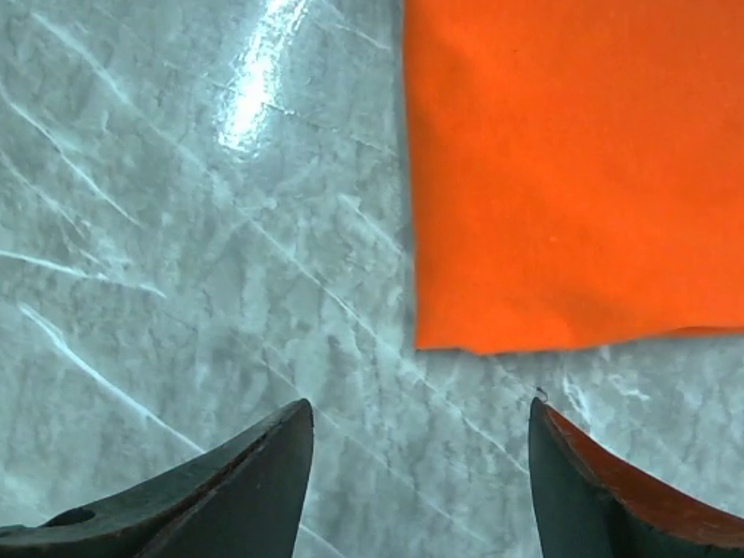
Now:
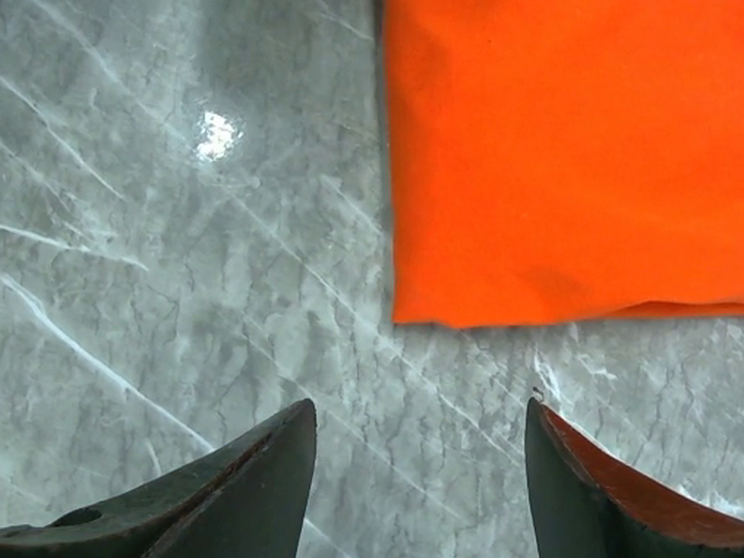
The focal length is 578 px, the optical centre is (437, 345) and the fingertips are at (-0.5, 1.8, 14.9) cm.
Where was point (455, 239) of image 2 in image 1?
[479, 261]
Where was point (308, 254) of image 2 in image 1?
[327, 276]
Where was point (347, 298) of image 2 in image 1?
[368, 321]
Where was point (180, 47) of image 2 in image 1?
[192, 65]
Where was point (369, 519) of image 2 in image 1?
[394, 544]
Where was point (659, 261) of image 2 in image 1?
[697, 281]
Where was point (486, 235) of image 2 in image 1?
[512, 256]
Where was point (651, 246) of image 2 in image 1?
[687, 266]
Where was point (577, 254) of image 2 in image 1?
[608, 275]
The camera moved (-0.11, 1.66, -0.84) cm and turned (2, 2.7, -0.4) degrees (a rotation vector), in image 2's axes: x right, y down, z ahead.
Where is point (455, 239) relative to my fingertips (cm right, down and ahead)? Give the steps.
Match in image 1: (479, 261)
Lens distortion: small
Without the rotation = (479, 261) rotated by (-2, -2.7, 0.4) degrees = (452, 282)
Parallax in y = 282 - 239 = 43 px
Pixels from centre = 282 - 345 = -63 px
Depth = (focal length * move down - pixels from centre * move ahead) / parallax = (578 * 1.66 - (-63) * (-0.84)) / 43 = (959.48 - 52.92) / 43 = 906.56 / 43 = 21.1 cm
Right of the camera = (x - centre x) * depth / focal length = (455 - 437) * 21.1 / 578 = 0.7 cm
Down from the camera = (y - centre y) * depth / focal length = (239 - 345) * 21.1 / 578 = -3.9 cm
Offset = (right, down, depth) - fingertips = (0.7, -3.9, 21.1) - (-0.5, 1.8, 14.9) = (1.2, -5.7, 6.2) cm
Between the fingers? no
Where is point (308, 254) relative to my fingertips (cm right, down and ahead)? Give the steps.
Match in image 1: (327, 276)
Lens distortion: small
Without the rotation = (327, 276) rotated by (-2, -2.7, 0.4) degrees = (299, 295)
Parallax in y = 295 - 254 = 41 px
Pixels from centre = 295 - 345 = -50 px
Depth = (focal length * move down - pixels from centre * move ahead) / parallax = (578 * 1.66 - (-50) * (-0.84)) / 41 = (959.48 - 42) / 41 = 917.48 / 41 = 22.4 cm
Right of the camera = (x - centre x) * depth / focal length = (308 - 437) * 22.4 / 578 = -5.0 cm
Down from the camera = (y - centre y) * depth / focal length = (254 - 345) * 22.4 / 578 = -3.5 cm
Offset = (right, down, depth) - fingertips = (-5.0, -3.5, 22.4) - (-0.5, 1.8, 14.9) = (-4.5, -5.3, 7.5) cm
Between the fingers? no
